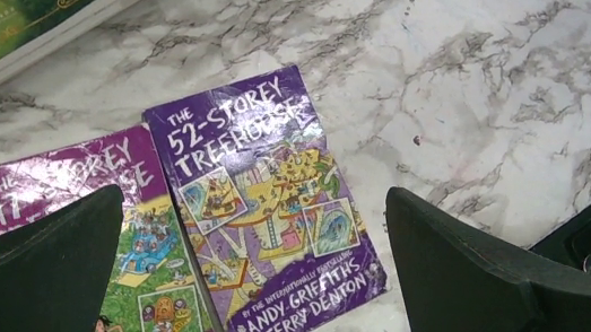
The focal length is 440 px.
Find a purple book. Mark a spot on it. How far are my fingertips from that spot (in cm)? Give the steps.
Where the fingertips would meet: at (253, 197), depth ≈ 14.9 cm
Purple book: at (276, 228), depth ≈ 33.5 cm
Forward = object depth − fingertip depth = 33.5 − 14.9 = 18.6 cm
Right of the fingertips ≈ 0.9 cm
Down from the fingertips ≈ 4.7 cm
Distance = √(forward² + right² + down²) = √(18.6² + 0.9² + 4.7²) = 19.2 cm
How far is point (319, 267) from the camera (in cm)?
33.5
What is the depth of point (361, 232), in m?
0.349
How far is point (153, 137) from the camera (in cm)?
32.8
